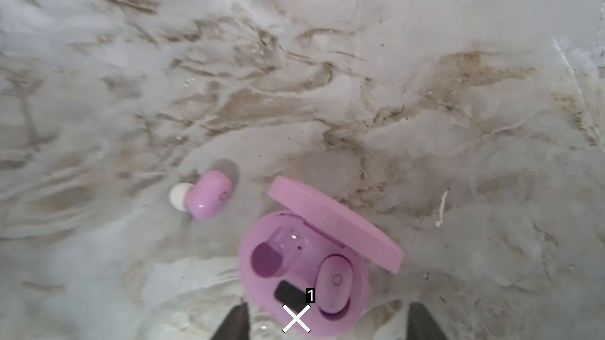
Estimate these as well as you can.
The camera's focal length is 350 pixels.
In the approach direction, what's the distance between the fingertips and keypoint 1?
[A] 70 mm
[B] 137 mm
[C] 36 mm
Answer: [C]
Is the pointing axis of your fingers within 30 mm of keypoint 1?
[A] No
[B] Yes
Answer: [A]
